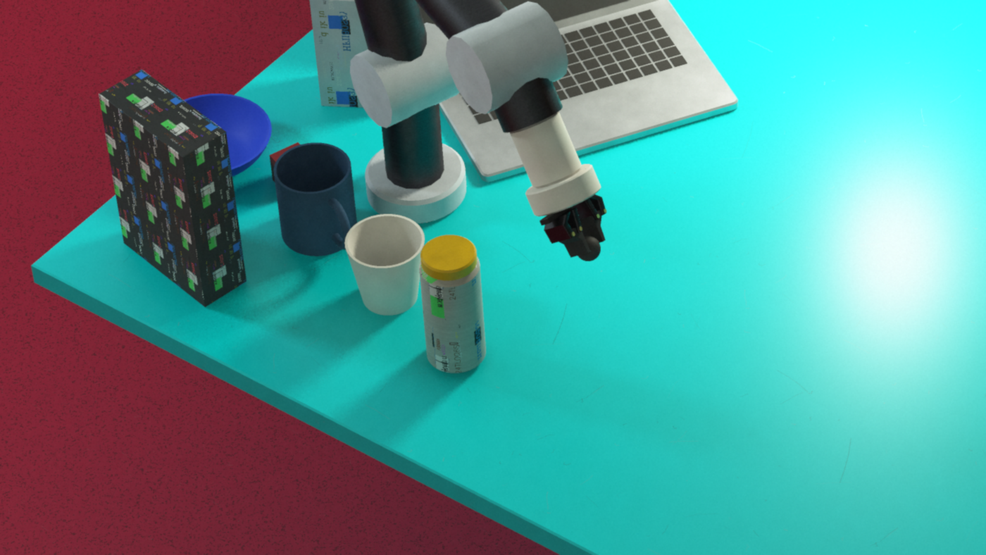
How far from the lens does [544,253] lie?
12.417ft

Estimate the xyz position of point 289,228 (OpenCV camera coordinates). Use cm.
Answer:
(-22.7, -5.5, 378.9)

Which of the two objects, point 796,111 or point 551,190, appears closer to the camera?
point 551,190

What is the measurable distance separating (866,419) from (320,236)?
65.1 cm

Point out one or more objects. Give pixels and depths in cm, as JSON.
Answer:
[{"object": "jar", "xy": [452, 303], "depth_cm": 357.6}, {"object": "cup", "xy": [386, 261], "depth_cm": 375.3}]

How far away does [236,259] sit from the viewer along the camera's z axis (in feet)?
12.282

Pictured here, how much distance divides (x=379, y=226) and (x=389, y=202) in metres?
0.093

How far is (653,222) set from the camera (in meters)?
3.813

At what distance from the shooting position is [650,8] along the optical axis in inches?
160.41

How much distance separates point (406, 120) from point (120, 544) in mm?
847

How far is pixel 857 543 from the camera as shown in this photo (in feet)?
11.306

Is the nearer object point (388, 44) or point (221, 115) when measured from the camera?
point (388, 44)

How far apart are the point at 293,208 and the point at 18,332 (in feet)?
3.148

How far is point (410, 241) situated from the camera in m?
3.725

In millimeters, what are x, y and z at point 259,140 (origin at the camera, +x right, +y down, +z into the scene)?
(-269, -158, 3921)

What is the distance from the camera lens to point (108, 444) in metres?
4.444

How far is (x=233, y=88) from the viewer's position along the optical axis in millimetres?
4963

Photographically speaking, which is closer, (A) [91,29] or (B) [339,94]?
(B) [339,94]
